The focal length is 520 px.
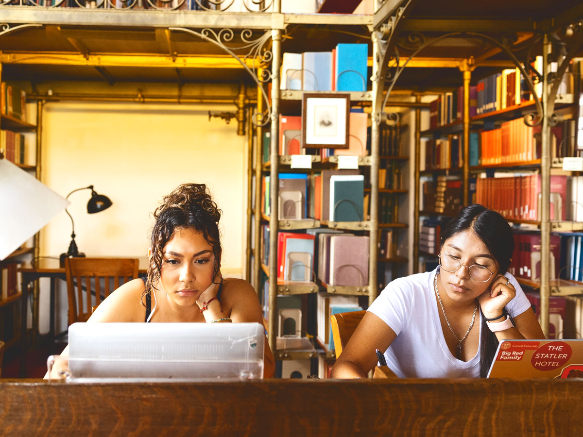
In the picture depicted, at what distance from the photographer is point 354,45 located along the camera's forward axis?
114 inches

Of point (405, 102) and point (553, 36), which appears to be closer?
point (553, 36)

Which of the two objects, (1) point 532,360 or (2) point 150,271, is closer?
(1) point 532,360

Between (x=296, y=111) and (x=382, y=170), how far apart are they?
2.17 metres

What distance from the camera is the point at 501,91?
12.0 ft

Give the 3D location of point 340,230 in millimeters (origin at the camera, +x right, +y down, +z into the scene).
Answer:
(323, 78, 3411)

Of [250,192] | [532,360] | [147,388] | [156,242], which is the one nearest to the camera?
[147,388]

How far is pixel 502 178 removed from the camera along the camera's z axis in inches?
137

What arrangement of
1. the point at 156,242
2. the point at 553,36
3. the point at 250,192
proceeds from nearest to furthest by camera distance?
the point at 156,242 < the point at 553,36 < the point at 250,192

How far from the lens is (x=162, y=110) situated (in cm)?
527

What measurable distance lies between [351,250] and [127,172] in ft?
10.2

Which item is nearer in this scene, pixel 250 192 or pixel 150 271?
pixel 150 271

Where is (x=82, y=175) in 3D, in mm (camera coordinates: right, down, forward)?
(-2031, -425, 5204)

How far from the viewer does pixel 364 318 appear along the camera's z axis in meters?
1.57

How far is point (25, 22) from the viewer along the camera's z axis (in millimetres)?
2886

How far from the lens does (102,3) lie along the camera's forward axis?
9.44 ft

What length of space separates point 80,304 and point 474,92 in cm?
336

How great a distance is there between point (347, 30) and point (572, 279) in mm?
1948

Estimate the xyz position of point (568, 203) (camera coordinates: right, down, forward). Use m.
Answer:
(1.59, -0.09, 2.90)

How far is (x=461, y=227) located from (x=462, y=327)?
32 cm

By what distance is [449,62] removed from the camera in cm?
423

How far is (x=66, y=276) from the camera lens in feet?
11.9

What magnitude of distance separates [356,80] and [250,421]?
2.34 metres
